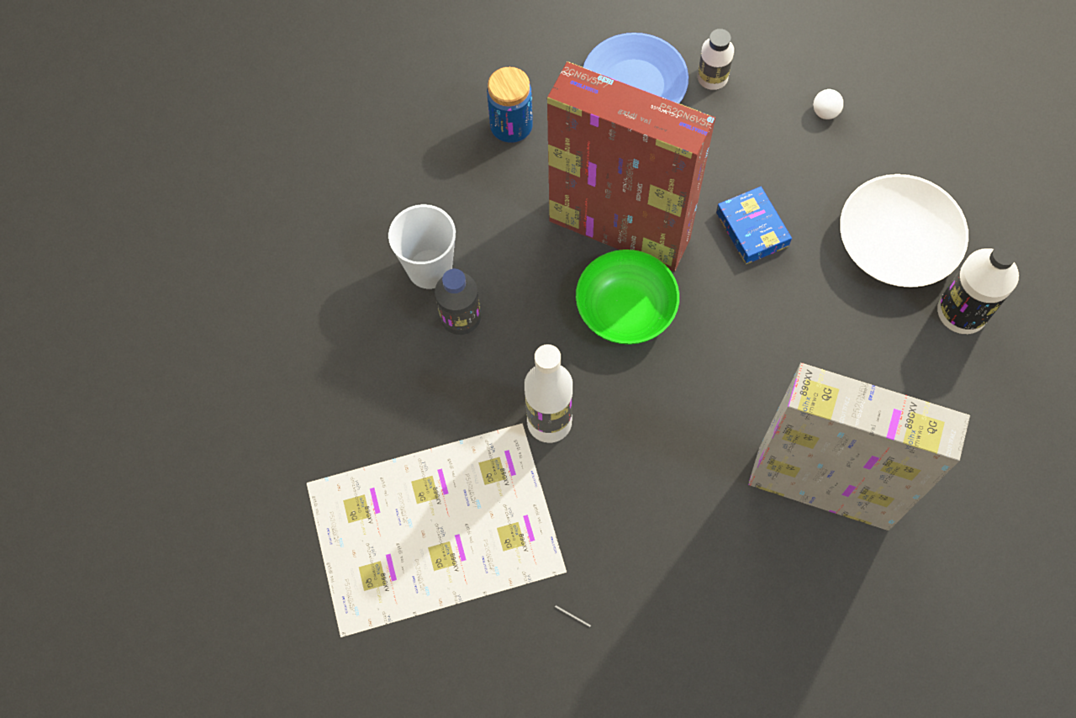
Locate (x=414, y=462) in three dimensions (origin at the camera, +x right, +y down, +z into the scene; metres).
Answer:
(-0.164, 0.138, 1.618)

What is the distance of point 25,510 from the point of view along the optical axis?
1.60 m

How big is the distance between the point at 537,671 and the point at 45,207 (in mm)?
979

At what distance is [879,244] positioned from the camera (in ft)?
5.65

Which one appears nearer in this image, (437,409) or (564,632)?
(564,632)

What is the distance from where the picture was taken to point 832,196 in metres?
1.76

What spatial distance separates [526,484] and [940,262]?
0.66 metres

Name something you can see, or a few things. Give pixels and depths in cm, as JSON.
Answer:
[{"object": "box", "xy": [625, 164], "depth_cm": 151.9}, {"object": "bottle", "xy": [548, 396], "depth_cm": 148.1}]

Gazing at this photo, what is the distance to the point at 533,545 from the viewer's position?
61.91 inches

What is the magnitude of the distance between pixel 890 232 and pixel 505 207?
55.2cm

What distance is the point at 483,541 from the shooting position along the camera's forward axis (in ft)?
5.17

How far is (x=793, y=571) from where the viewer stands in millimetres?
1554

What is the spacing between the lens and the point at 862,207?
1732mm

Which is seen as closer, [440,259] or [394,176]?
[440,259]

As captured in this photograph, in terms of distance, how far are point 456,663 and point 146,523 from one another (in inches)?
17.69

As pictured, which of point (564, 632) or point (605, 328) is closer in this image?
point (564, 632)

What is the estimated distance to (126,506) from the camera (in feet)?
5.26

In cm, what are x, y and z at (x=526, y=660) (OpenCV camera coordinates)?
(-1.4, 37.7, 151.8)
